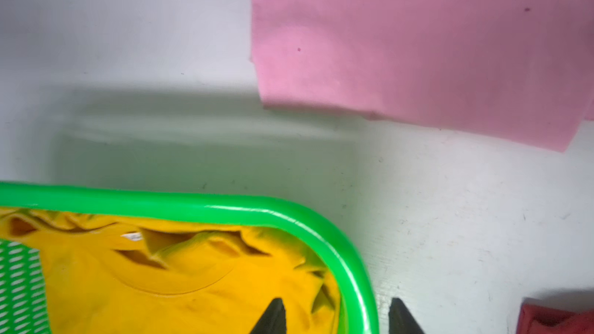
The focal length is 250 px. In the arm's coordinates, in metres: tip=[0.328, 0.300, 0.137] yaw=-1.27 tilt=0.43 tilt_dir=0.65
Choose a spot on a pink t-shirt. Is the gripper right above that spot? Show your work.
Pink t-shirt: at (473, 40)
Spot straight below the gripper: (346, 266)
Gap right in the image ≈ 0.085 m
Gap up in the image ≈ 0.136 m
Image right, in the arm's axes = (cos(yaw), sin(yaw)) = (cos(-1.27), sin(-1.27)) = (0.296, -0.955)
Image up, in the arm's axes = (-sin(yaw), cos(yaw)) = (0.955, 0.296)
Move = gap right × image right + gap up × image up = 0.085 × (0.296, -0.955) + 0.136 × (0.955, 0.296) = (0.155, -0.041) m
Goal = tip + move = (0.328, 0.300) + (0.155, -0.041) = (0.483, 0.259) m
Distance to move = √(0.155² + (-0.041)²) = 0.160 m
Lined up (within 0.02 m)? 0.160 ≥ 0.02, so no
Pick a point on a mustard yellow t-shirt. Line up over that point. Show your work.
Mustard yellow t-shirt: at (160, 292)
Spot straight below the gripper: (346, 266)
Gap right in the image ≈ -0.178 m
Gap up in the image ≈ -0.062 m
Image right, in the arm's axes = (cos(yaw), sin(yaw)) = (cos(-1.27), sin(-1.27)) = (0.296, -0.955)
Image up, in the arm's axes = (-sin(yaw), cos(yaw)) = (0.955, 0.296)
Move = gap right × image right + gap up × image up = -0.178 × (0.296, -0.955) + (-0.062) × (0.955, 0.296) = (-0.112, 0.152) m
Goal = tip + move = (0.328, 0.300) + (-0.112, 0.152) = (0.216, 0.452) m
Distance to move = √((-0.112)² + 0.152²) = 0.189 m
Lined up already (within 0.02 m)? 0.189 ≥ 0.02, so no
